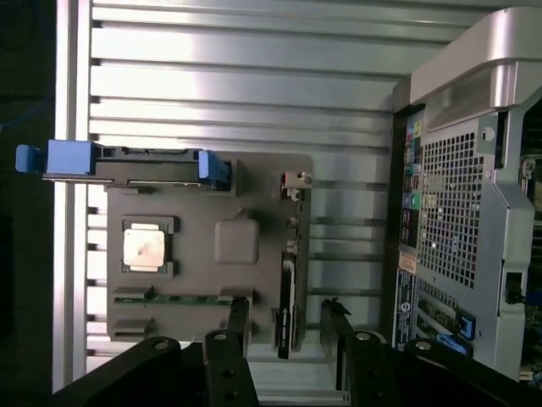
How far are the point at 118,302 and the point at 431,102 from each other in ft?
1.165

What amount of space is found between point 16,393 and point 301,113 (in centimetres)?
150.7

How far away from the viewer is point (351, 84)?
36.0 centimetres

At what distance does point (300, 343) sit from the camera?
1.060 ft

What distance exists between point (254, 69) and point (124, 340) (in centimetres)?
31.6

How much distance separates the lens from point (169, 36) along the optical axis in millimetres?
356

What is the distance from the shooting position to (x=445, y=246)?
267 millimetres

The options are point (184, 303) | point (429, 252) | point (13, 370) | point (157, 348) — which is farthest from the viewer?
point (13, 370)

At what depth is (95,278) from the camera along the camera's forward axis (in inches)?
14.41

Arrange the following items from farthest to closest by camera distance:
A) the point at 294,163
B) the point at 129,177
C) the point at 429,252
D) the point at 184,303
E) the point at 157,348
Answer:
the point at 294,163, the point at 184,303, the point at 429,252, the point at 129,177, the point at 157,348

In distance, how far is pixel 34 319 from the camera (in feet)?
3.974

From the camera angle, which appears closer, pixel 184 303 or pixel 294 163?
pixel 184 303

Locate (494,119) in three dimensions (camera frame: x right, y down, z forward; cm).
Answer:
(14.5, -5.7, 21.2)

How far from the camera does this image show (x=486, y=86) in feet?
0.710

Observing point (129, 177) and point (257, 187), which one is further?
point (257, 187)

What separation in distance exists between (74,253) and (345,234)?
29.8 cm

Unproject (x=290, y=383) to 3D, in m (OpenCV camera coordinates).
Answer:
(0.022, 0.199, 0.375)

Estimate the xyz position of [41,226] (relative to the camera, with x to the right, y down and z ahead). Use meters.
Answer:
(-0.824, 0.070, 1.191)

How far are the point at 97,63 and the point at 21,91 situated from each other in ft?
3.439

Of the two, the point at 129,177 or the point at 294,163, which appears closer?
the point at 129,177

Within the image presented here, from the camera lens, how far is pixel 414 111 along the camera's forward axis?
0.325 metres

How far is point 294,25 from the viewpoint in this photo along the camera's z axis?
0.356 meters

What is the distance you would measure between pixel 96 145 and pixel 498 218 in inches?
10.09
